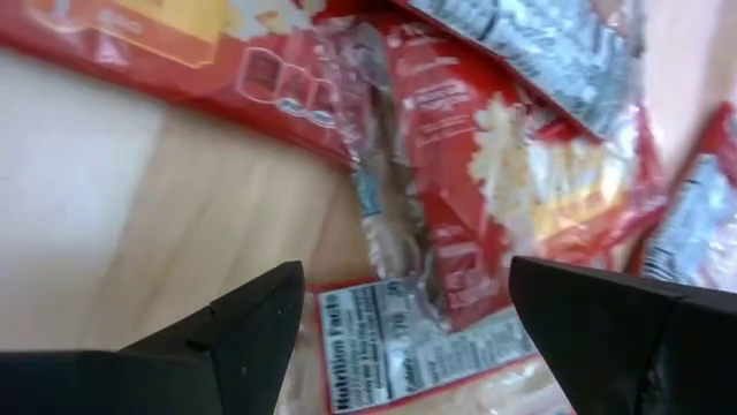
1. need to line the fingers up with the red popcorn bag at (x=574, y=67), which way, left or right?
right
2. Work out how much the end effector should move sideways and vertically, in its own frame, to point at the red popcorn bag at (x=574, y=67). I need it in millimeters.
69 mm to the right; 59 mm up
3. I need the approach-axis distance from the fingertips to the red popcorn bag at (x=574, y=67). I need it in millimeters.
59 mm
